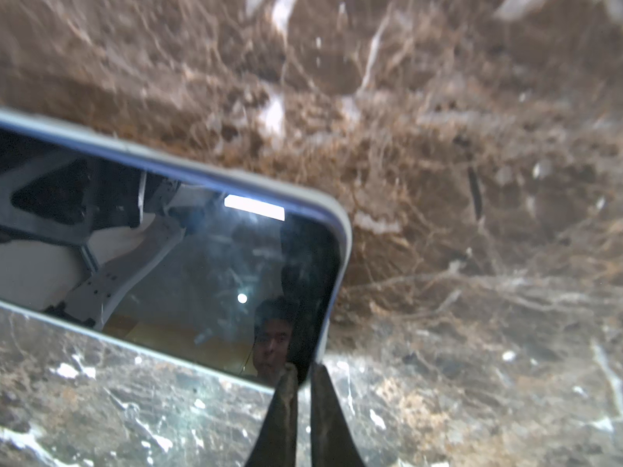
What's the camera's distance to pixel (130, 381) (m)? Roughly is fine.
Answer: 0.12 m
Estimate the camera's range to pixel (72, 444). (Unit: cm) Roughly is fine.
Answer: 14 cm
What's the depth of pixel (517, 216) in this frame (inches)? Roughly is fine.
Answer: 3 in
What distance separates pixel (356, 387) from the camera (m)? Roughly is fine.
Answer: 0.11 m
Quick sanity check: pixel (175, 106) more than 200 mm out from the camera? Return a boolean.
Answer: false
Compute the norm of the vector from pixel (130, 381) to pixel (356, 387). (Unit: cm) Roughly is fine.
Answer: 10 cm
